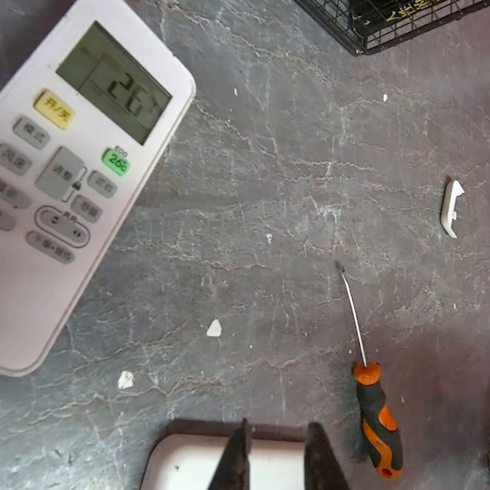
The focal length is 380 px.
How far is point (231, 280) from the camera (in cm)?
20.7
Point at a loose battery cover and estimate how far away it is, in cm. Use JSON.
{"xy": [452, 208], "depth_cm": 41.8}
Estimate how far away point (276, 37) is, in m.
0.239
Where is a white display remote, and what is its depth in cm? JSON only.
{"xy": [19, 185], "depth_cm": 12.6}
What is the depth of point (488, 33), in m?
0.545
